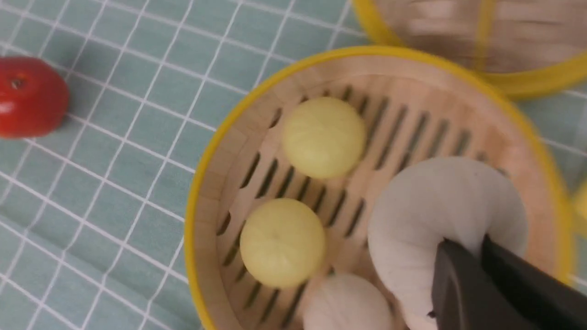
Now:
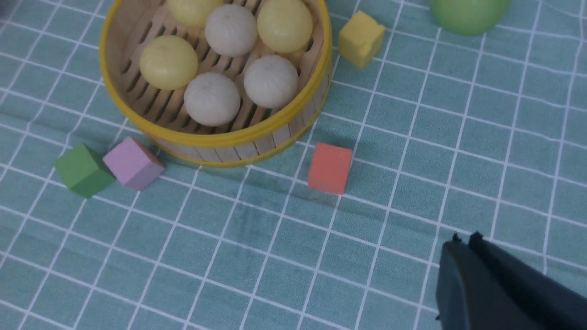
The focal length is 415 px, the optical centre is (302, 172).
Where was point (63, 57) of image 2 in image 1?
[148, 179]
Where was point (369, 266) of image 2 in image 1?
out of view
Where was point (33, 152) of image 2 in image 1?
[110, 318]
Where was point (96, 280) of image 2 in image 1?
out of view
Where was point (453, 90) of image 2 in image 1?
out of view
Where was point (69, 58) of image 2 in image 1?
[154, 181]
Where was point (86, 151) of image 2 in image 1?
out of view
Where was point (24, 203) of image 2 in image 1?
out of view
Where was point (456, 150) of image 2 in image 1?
out of view
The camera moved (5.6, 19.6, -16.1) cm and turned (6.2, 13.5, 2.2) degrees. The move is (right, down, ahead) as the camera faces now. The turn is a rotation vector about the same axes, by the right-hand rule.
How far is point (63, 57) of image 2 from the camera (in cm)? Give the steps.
Match in image 1: (148, 179)
Lens distortion: small
Without the rotation = (148, 179) rotated by (-6.2, -13.5, -2.2) degrees = (23, 237)
Disparity in y = 237 - 57 = 180 px
Pixels from centre = 237 - 172 = 65 px
Depth = (focal length * move down - pixels from centre * move ahead) / disparity = (415 * 19.6 - 65 * (-16.1)) / 180 = (8134 - (-1046.5)) / 180 = 9180.5 / 180 = 51.0 cm
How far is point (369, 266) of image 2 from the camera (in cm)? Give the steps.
Match in image 1: out of view, so can't triangulate
Depth by eye: about 38.8 cm
